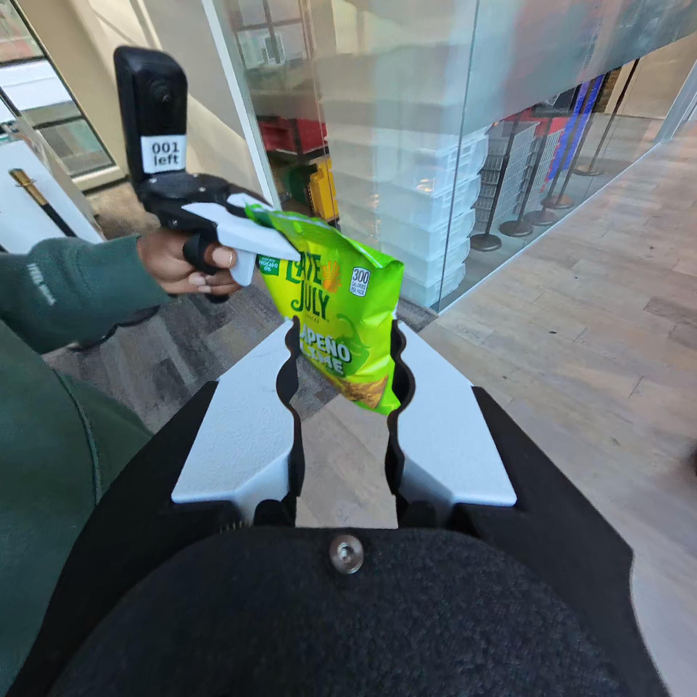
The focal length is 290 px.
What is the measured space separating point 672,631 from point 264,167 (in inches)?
131.47

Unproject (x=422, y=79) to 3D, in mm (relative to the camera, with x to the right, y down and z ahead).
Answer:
(297, -1077, 1172)

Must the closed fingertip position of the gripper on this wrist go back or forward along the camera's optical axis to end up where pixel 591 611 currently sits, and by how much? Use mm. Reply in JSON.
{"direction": "back", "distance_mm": 106}

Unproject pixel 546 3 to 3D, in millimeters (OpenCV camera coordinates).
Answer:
(745, -1296, 1097)

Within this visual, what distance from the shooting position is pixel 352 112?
5.010 feet

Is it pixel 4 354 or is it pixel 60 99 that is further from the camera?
pixel 60 99

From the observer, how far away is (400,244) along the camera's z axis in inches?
70.04

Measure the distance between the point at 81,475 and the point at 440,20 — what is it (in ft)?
5.090

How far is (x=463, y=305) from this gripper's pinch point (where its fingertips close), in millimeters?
1888

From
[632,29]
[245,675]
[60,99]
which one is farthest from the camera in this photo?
[60,99]

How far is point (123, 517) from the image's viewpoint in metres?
0.058

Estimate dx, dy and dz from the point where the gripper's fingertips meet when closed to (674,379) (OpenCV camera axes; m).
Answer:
(1.504, 0.159, 1.195)

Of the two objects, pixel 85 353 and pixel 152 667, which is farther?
pixel 85 353

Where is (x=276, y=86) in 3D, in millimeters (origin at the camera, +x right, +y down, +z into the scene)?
(-465, -1698, 1896)

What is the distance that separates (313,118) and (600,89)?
2.775m

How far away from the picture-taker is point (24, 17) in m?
3.795

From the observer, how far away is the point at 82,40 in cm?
413.9

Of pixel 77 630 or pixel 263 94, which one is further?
pixel 263 94

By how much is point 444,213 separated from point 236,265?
1.510m

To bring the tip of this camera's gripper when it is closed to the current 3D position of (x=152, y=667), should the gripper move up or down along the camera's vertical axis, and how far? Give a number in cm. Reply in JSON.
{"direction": "down", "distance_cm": 5.6}

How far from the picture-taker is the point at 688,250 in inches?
77.00

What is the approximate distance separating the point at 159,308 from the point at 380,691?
274.1 centimetres

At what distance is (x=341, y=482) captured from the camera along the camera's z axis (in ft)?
4.029

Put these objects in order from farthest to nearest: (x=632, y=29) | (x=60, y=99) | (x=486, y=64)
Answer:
(x=60, y=99) → (x=632, y=29) → (x=486, y=64)

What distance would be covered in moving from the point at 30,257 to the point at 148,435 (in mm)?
201

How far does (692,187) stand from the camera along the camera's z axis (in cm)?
251.4

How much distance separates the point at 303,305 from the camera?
0.235 m
